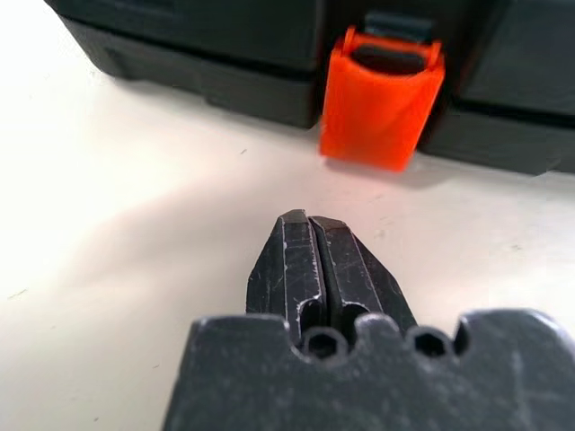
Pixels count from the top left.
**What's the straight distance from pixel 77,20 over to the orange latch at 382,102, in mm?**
96 mm

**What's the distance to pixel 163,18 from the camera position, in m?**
0.095 m

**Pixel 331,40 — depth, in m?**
0.091 m

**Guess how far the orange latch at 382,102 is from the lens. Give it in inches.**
3.4 in

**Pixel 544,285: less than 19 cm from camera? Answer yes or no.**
Yes

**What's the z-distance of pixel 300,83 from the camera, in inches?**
3.9 in

